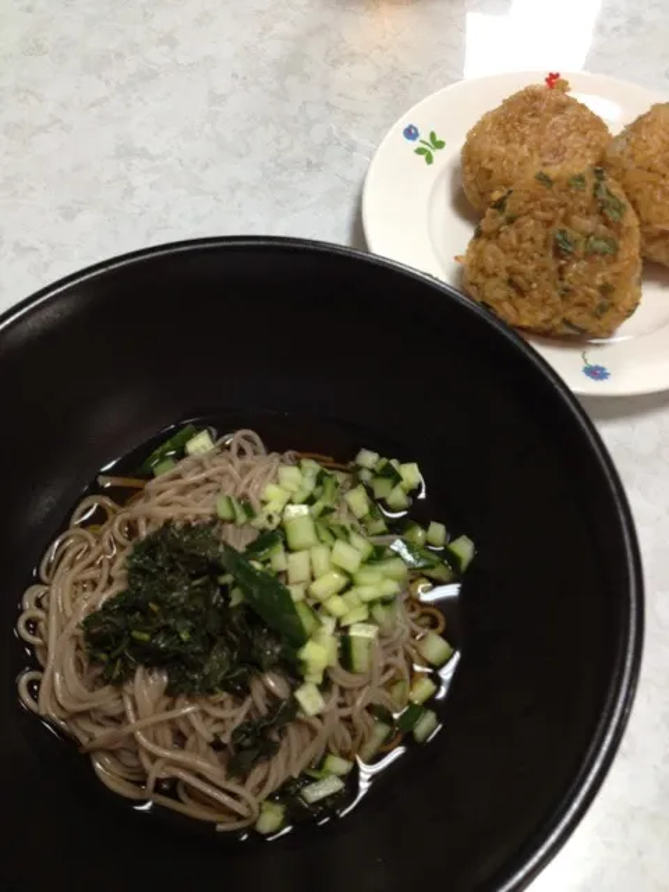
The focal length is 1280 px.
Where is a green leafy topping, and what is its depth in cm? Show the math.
Location: (191, 615)
Edges: (91, 615), (300, 623)
Apparent span = sqrt((300 - 91)^2 + (623 - 615)^2) = 209 px
True span: about 6.5 cm
Distance from the camera = focal length * true span / apparent span = 1280 * 6.5 / 209 = 39.8 cm
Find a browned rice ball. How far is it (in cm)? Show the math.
Location: (558, 255)
Edges: (464, 275), (639, 240)
Apparent span = sqrt((639 - 464)^2 + (275 - 240)^2) = 178 px
True span: about 6.6 cm
Distance from the camera = focal length * true span / apparent span = 1280 * 6.6 / 178 = 47.5 cm
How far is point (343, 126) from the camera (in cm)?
57.2
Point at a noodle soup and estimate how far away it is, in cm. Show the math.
Location: (243, 629)
Edges: (21, 675), (456, 587)
Apparent span = sqrt((456 - 21)^2 + (675 - 587)^2) = 444 px
True span: about 14.0 cm
Distance from the camera = focal length * true span / apparent span = 1280 * 14.0 / 444 = 40.4 cm
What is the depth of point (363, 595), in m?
0.410
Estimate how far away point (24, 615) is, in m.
0.419
